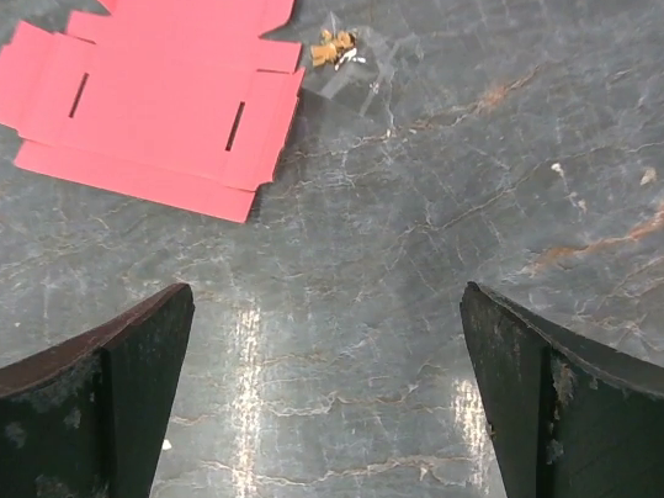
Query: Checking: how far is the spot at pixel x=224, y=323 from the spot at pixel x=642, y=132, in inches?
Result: It comes to 10.6 inches.
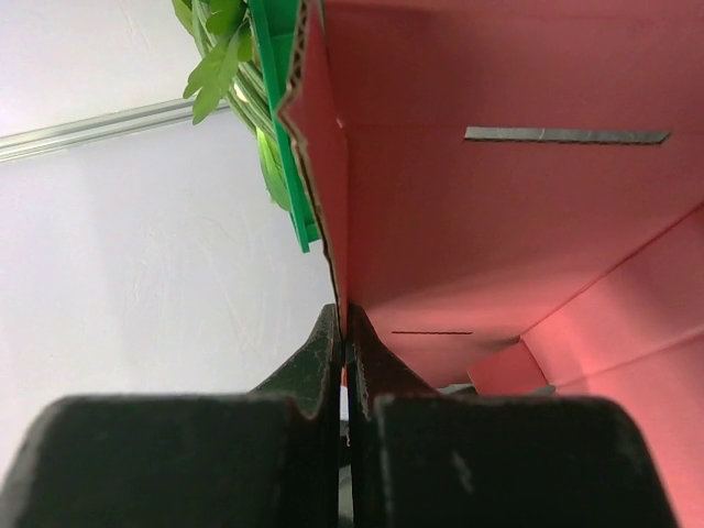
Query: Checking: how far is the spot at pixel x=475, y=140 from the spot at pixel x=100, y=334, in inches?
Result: It comes to 31.0 inches.
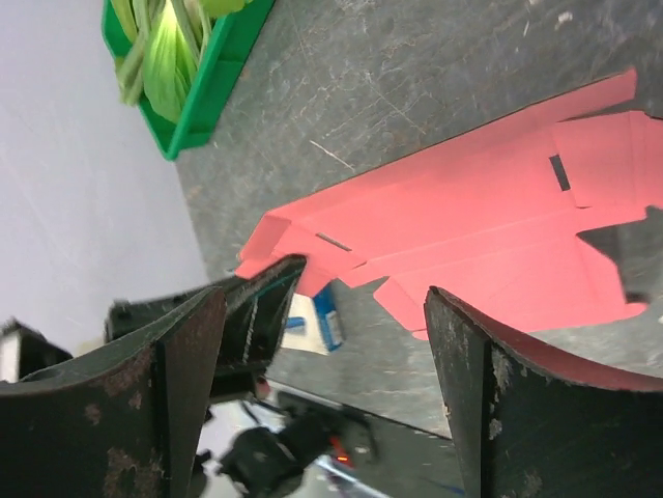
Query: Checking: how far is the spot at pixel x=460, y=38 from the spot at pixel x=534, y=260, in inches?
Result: It comes to 6.8 inches.
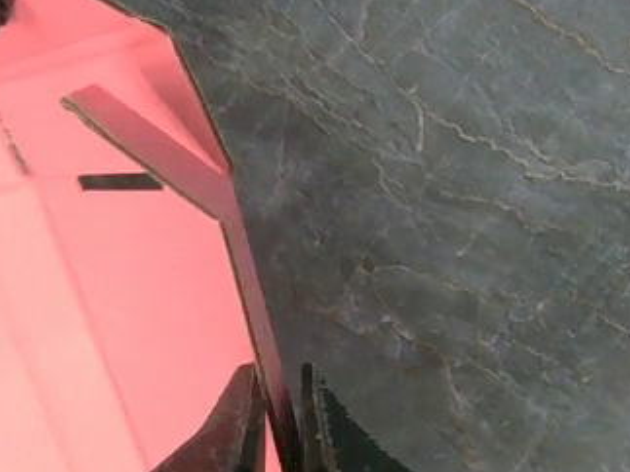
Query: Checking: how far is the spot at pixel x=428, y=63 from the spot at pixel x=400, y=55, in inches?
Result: It comes to 0.3 inches.
